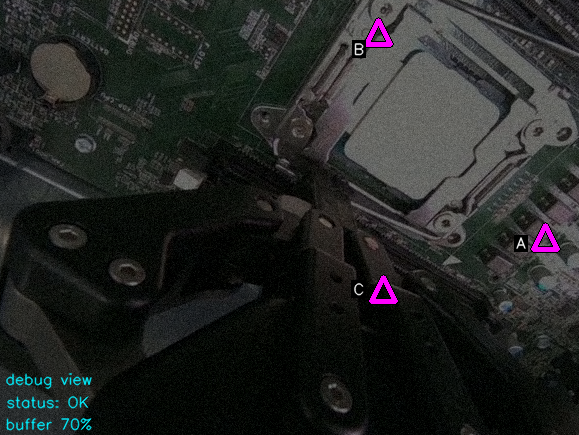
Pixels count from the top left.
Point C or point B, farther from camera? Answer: point B
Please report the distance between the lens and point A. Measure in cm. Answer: 16.2 cm
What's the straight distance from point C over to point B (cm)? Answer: 8.0 cm
